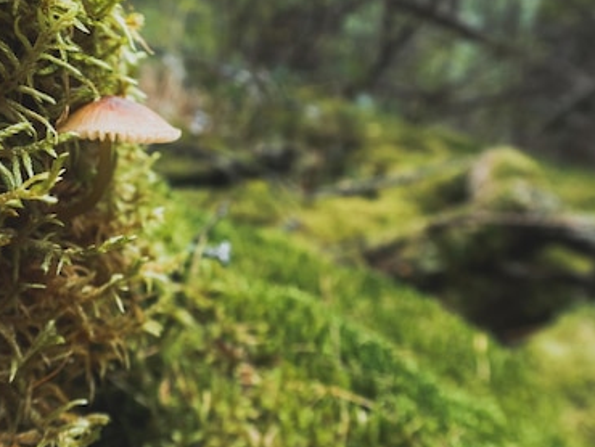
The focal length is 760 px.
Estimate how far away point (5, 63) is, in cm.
8.9
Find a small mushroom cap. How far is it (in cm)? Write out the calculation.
Location: (119, 123)
Opposite edges: (68, 118), (180, 131)
Apparent span = √((180 − 68)² + (131 − 118)²) = 113 px
Physical span ≈ 1.4 cm
Distance = focal length × physical span ÷ apparent span = 760 × 1.4 ÷ 113 = 9.4 cm
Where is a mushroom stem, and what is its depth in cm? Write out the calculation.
Location: (97, 184)
Opposite edges: (65, 221), (114, 148)
Apparent span = √((114 − 65)² + (221 − 148)²) = 88 px
Physical span ≈ 1.1 cm
Distance = focal length × physical span ÷ apparent span = 760 × 1.1 ÷ 88 = 9.5 cm
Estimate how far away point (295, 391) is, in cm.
12.6
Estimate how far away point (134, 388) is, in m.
0.11
